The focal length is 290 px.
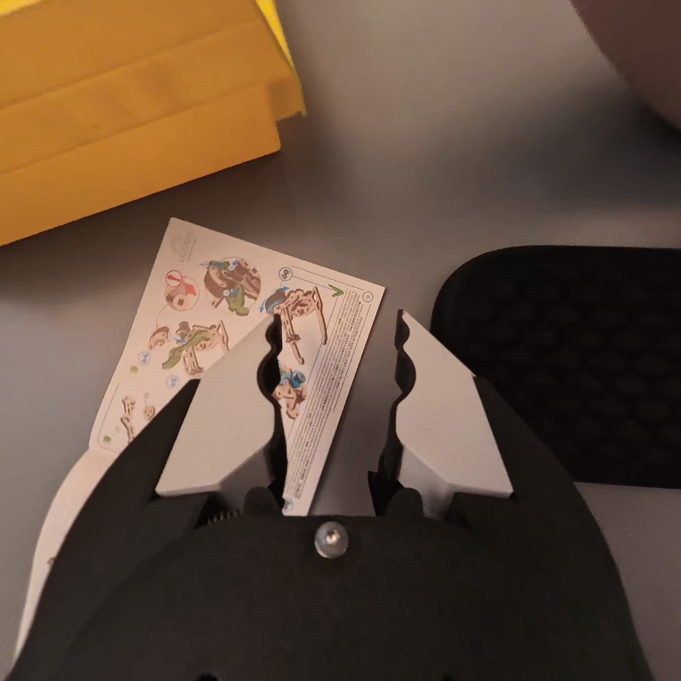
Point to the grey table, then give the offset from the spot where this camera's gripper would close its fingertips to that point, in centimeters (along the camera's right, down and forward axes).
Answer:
(405, 184), offset (4.1, -8.1, 2.3)

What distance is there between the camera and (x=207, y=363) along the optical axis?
6.94 inches

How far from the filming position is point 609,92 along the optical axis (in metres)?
0.171

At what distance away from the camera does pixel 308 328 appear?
175 mm

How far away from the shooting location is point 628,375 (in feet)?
0.481

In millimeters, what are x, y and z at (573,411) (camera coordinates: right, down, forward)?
(120, 37, 147)

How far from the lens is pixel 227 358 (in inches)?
4.00

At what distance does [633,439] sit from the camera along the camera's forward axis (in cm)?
14.5

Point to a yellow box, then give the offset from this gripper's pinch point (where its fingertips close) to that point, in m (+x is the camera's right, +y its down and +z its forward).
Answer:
(129, 110), offset (-0.088, -0.082, -0.033)

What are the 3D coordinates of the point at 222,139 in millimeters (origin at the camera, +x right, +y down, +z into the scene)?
(-63, -107, 153)

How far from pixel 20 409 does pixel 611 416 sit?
0.344 m

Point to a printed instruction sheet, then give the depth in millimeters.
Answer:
[228, 324], 177 millimeters

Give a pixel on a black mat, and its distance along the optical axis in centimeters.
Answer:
(571, 368), 14.8 centimeters

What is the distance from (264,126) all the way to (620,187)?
208 mm

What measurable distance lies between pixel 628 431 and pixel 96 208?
325 mm

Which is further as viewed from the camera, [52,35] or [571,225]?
[571,225]

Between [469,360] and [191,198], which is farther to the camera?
[191,198]

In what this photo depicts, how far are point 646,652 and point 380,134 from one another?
33.5 cm

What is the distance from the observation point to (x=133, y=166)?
0.152 meters

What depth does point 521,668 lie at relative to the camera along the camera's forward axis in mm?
38

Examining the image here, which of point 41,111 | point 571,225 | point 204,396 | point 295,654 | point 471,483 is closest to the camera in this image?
point 295,654
